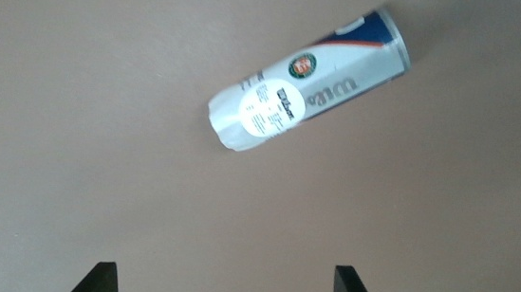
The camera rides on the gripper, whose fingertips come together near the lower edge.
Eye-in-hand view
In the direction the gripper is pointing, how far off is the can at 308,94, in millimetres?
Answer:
222 mm
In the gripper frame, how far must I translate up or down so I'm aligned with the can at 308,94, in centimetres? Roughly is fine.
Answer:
10 cm up
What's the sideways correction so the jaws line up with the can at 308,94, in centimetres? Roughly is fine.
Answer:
7 cm right
